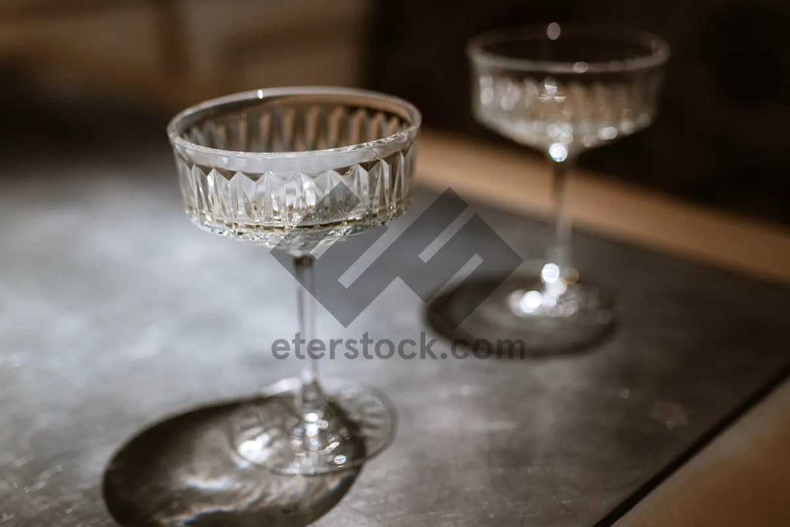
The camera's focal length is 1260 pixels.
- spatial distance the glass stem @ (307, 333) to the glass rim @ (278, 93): 9.9 cm
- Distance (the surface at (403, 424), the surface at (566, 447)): 6.6 cm
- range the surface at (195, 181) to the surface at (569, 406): 18.1 cm
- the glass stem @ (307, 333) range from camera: 51.4 cm
